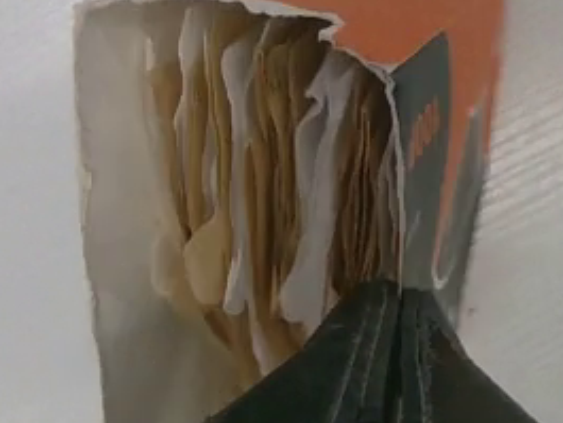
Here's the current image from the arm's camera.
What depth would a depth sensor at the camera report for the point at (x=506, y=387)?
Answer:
30.0 cm
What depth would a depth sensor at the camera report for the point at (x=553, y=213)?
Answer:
27.3 cm
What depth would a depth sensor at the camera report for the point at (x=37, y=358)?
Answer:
31.4 cm
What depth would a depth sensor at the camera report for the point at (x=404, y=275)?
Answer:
14.7 cm
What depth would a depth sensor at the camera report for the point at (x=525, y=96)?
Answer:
25.9 cm
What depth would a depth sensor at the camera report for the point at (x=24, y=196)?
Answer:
29.1 cm
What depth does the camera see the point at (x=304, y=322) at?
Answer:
15.7 cm
